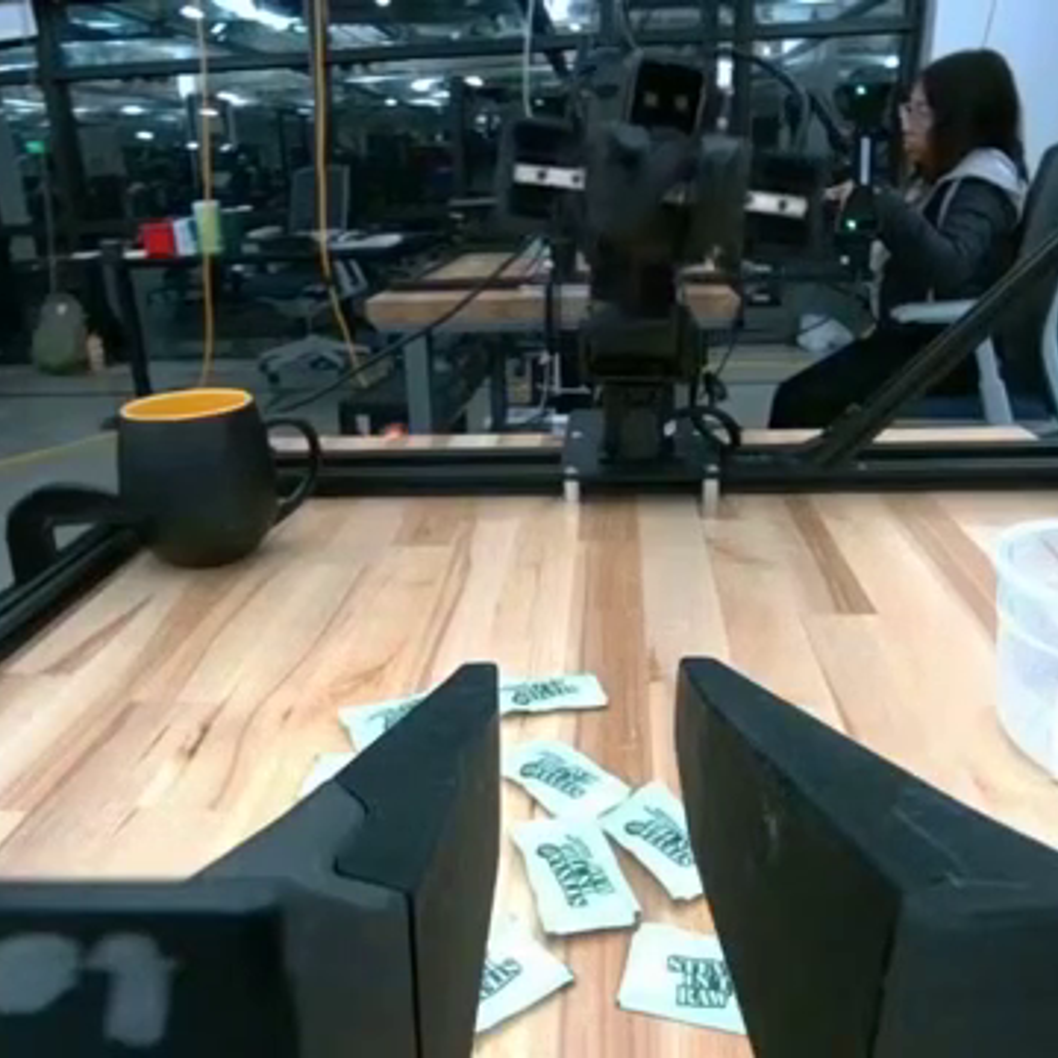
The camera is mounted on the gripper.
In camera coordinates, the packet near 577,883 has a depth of 34.5cm.
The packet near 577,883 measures 3.2cm across.
